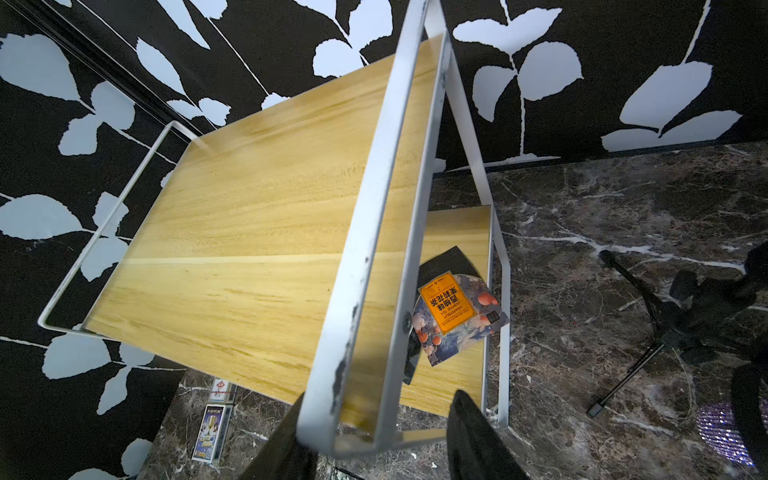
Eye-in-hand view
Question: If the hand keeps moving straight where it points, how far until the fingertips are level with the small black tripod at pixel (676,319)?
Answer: 13.4 centimeters along the approach axis.

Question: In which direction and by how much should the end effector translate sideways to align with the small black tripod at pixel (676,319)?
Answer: Something like 27.3 centimeters to the right.

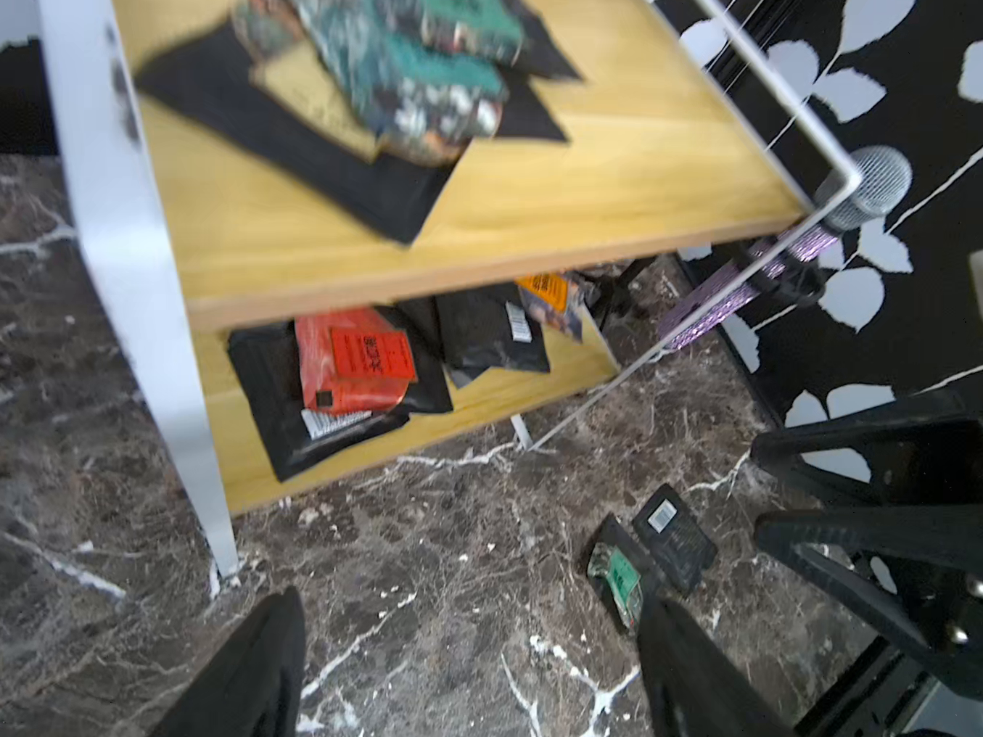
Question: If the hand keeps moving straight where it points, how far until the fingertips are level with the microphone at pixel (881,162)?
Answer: 30.2 centimeters along the approach axis.

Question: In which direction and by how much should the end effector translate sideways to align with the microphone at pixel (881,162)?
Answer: Something like 28.0 centimeters to the right.

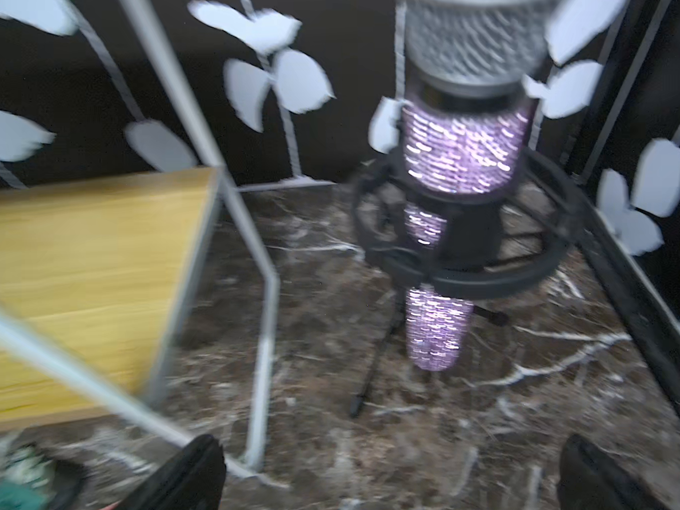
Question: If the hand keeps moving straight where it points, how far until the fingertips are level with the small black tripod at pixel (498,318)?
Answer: 24.7 centimeters along the approach axis.

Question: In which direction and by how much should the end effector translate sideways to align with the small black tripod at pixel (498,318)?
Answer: Something like 12.4 centimeters to the right.

